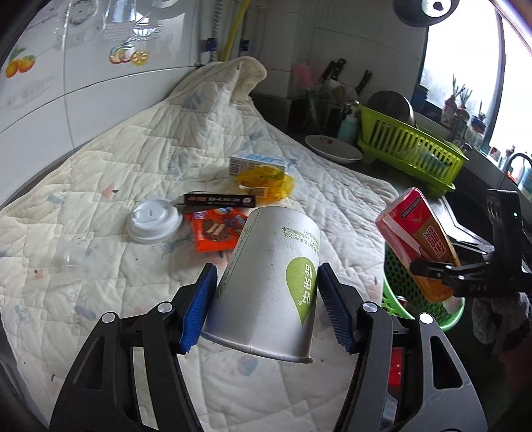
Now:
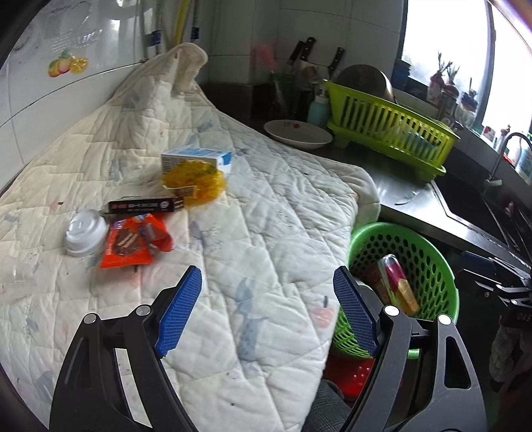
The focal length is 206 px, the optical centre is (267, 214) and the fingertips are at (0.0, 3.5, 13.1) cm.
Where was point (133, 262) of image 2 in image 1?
[226, 247]
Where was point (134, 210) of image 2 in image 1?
[214, 203]
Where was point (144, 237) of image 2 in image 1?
[232, 226]
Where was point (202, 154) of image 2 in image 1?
[269, 161]
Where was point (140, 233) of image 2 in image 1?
[227, 224]
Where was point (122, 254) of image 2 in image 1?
[215, 240]
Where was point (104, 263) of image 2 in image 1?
[199, 247]
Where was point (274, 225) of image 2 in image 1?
[332, 223]
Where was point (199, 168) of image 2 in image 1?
[269, 173]
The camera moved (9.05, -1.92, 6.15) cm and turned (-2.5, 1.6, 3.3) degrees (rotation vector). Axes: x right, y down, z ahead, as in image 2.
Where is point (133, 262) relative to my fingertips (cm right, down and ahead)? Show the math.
Match in image 1: (226, 247)
Lens distortion: too large to triangulate
Depth by eye ≈ 17.8 cm
Right of the camera ≈ -14.1 cm
Down from the camera ≈ 5.0 cm
Offset = (right, down, depth) - fingertips = (-14.1, 5.0, 17.8) - (0.0, 3.5, 13.1) = (-14.1, 1.5, 4.7) cm
Between the fingers? no
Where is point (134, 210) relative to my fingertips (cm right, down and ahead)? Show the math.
Match in image 1: (214, 203)
Lens distortion: too large to triangulate
Depth by eye ≈ 23.3 cm
Right of the camera ≈ -17.8 cm
Down from the camera ≈ -0.6 cm
Offset = (right, down, depth) - fingertips = (-17.8, -0.6, 23.3) - (0.0, 3.5, 13.1) = (-17.8, -4.1, 10.2) cm
Between the fingers? no
